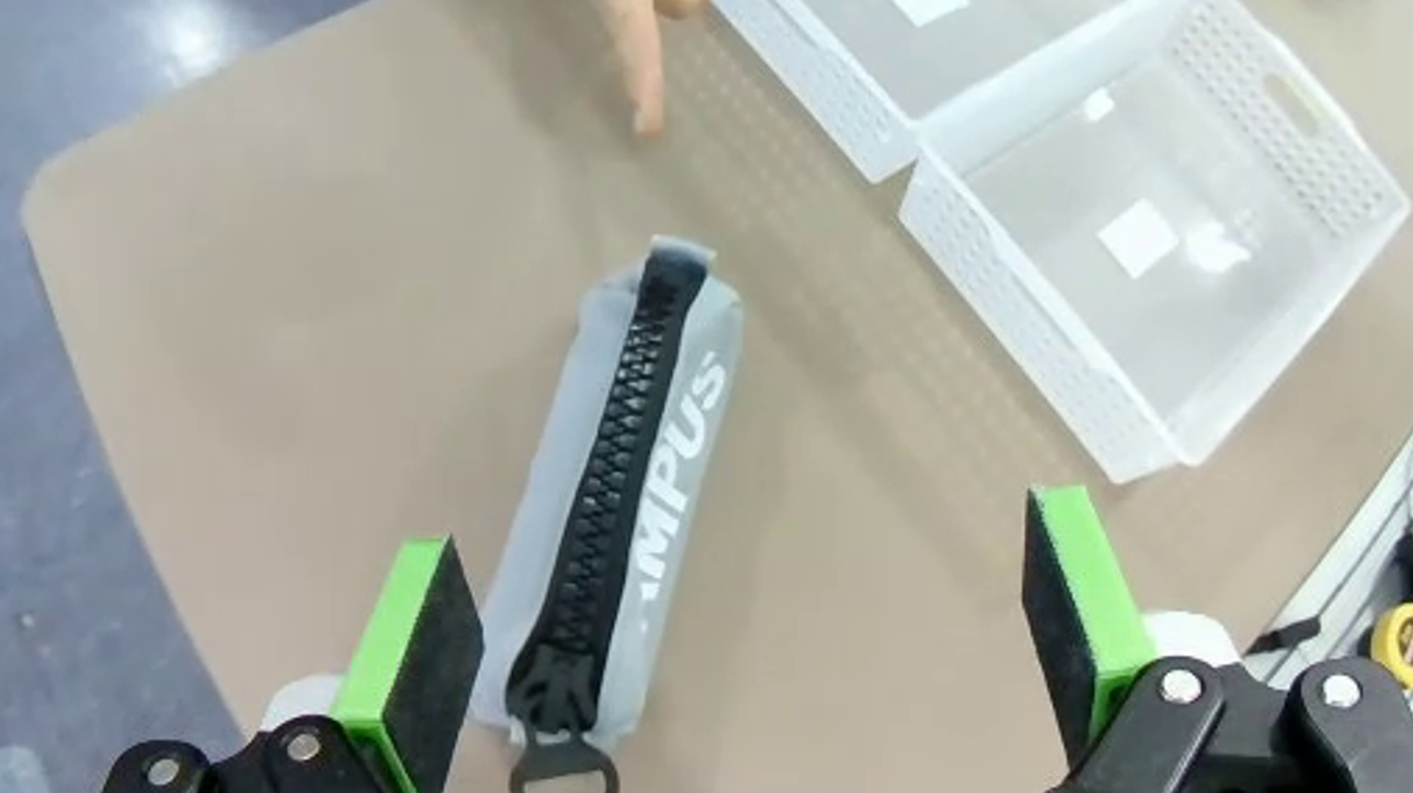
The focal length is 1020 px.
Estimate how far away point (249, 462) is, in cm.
44.8
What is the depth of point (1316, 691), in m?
0.078
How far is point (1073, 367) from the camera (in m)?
0.476
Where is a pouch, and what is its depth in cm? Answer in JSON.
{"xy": [624, 501], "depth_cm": 36.6}
